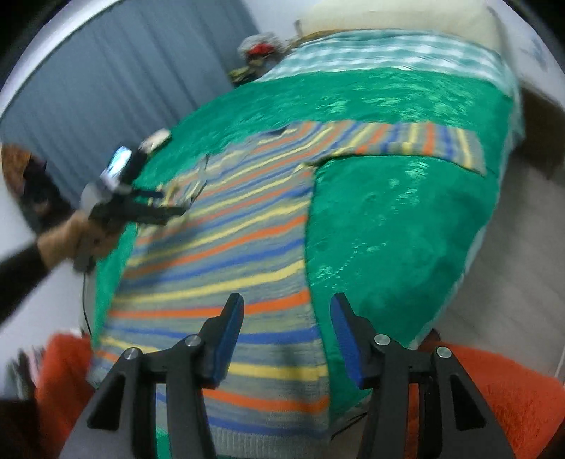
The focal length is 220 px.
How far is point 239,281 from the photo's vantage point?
0.707ft

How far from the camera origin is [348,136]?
30.0cm

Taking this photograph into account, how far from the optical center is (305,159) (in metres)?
0.29

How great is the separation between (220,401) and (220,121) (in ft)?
2.88

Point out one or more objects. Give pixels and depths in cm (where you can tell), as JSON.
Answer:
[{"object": "green bedspread", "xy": [388, 230], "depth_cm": 17.4}, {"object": "orange fuzzy fabric", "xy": [494, 395]}, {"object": "sweater", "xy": [219, 254], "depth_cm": 25.6}, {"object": "grey curtain", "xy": [124, 71]}, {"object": "checked blanket", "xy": [371, 53]}]

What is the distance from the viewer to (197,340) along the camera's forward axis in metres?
0.07

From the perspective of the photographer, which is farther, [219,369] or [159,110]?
[159,110]

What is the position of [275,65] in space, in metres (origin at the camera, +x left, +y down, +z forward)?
(0.107, -2.016, 1.859)

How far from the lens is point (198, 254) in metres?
0.28

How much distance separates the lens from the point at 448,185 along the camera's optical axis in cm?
17.6

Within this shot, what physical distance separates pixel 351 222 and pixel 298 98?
586 mm

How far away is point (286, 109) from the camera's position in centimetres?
53.1

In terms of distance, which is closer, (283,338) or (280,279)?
(283,338)

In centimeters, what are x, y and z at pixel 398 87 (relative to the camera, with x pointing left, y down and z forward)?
(-31.3, -42.7, 42.3)

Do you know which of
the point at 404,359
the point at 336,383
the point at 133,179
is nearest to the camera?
the point at 404,359

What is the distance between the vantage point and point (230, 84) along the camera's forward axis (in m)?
1.84

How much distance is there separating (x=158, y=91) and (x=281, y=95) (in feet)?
5.86

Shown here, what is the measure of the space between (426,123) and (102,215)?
0.49 metres
